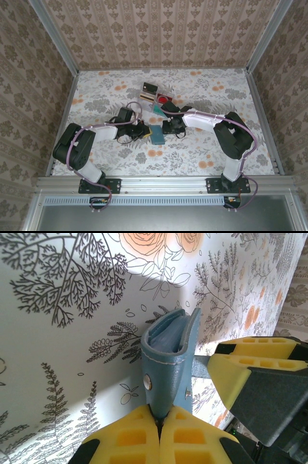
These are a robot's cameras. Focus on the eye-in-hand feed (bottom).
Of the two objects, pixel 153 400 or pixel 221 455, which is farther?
pixel 153 400

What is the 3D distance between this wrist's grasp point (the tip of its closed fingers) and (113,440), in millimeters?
32

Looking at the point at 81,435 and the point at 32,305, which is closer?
the point at 32,305

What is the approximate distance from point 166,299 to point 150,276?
0.022m

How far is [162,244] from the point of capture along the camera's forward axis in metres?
0.103

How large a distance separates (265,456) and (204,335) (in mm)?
353

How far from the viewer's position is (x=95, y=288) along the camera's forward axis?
0.264 feet

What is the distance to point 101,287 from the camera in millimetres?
83

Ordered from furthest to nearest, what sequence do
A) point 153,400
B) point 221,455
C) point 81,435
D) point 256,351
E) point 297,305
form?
point 297,305 → point 256,351 → point 81,435 → point 153,400 → point 221,455

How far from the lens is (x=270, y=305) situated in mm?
400

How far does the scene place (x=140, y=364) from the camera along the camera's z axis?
0.394 feet

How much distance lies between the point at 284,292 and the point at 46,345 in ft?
1.926

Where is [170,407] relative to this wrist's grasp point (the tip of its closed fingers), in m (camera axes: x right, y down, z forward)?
(0.005, -0.009, -0.012)

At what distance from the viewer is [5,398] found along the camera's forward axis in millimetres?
67

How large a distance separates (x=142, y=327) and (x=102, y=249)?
4.6 centimetres

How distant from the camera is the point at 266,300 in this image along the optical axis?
356 mm

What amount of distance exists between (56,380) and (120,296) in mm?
48

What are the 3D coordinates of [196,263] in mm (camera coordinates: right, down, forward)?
(30, -61, 135)

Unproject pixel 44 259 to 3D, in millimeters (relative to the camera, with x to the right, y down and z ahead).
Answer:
(-38, -30, 63)

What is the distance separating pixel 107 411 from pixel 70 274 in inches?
3.02

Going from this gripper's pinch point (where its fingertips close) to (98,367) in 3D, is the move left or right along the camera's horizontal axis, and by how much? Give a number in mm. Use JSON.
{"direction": "left", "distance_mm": 31}

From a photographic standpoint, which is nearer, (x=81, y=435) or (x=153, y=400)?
(x=153, y=400)

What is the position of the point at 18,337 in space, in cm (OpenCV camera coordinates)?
(-4.8, -0.4, 6.4)

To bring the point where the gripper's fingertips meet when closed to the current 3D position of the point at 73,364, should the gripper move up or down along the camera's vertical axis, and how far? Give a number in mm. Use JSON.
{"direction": "up", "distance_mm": 27}

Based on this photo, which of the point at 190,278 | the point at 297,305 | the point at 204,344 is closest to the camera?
the point at 190,278

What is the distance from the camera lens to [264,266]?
0.271 metres

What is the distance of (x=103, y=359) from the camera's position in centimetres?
9.6
